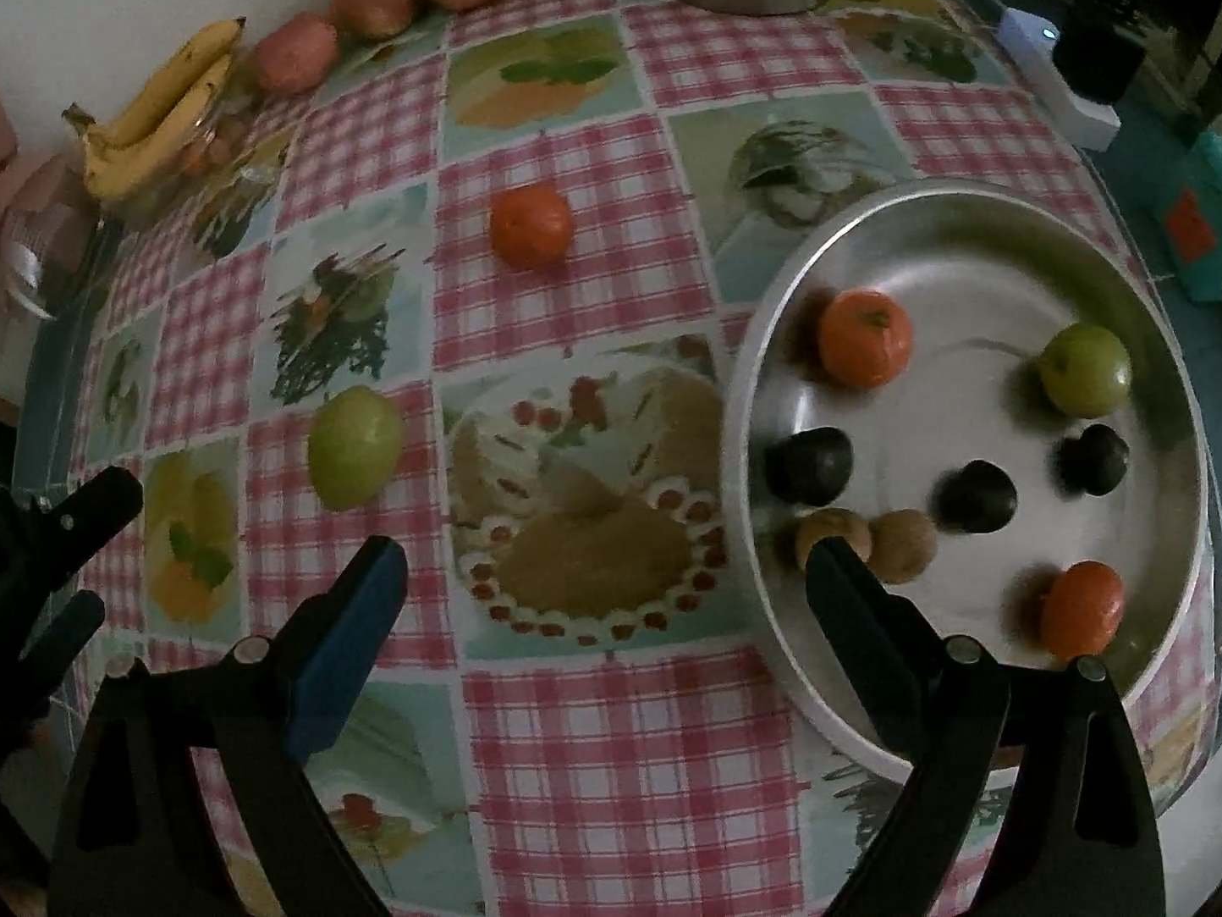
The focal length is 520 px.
1. How wide do my fingers need to spread to hold the orange near 531,226?
3.5 centimetres.
2. For this image, determine the depth of the metal tray near 977,213.
16.6 centimetres.
3. Please tell me the depth of the green apple near 355,447 as seen from the camera.
18.2 centimetres.
